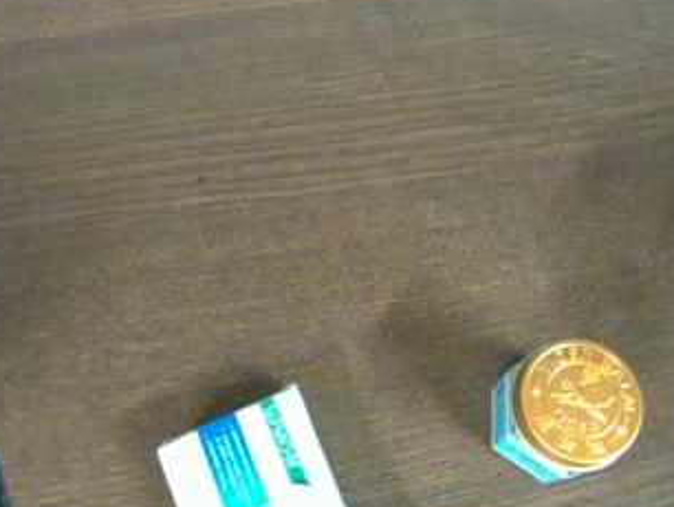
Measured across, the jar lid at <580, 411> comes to 4.0 centimeters.
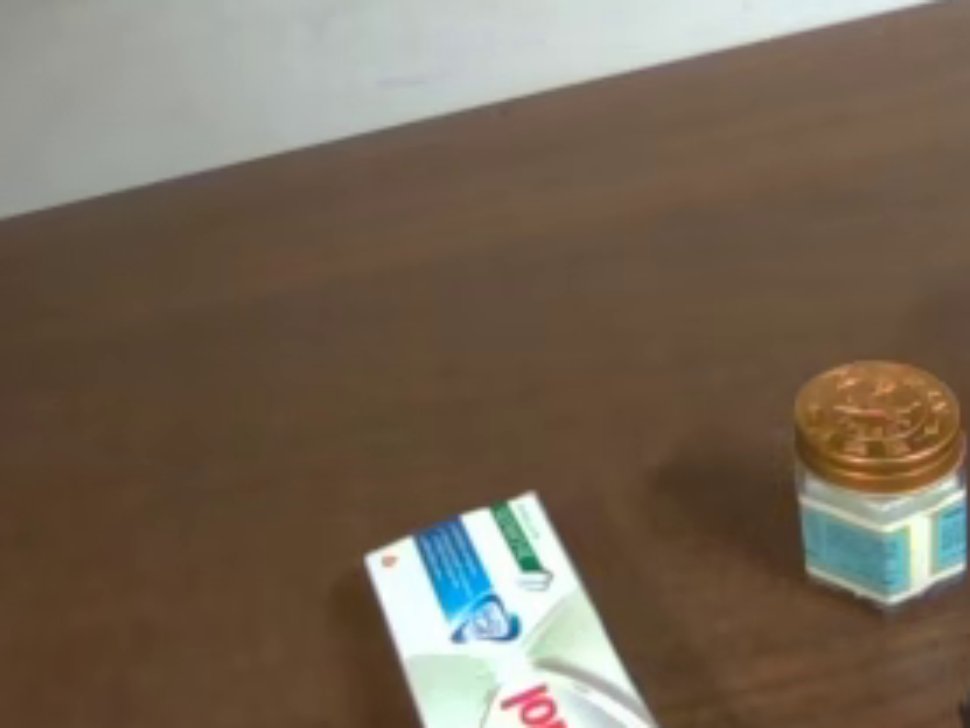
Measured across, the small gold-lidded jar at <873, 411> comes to 3.9 centimeters.
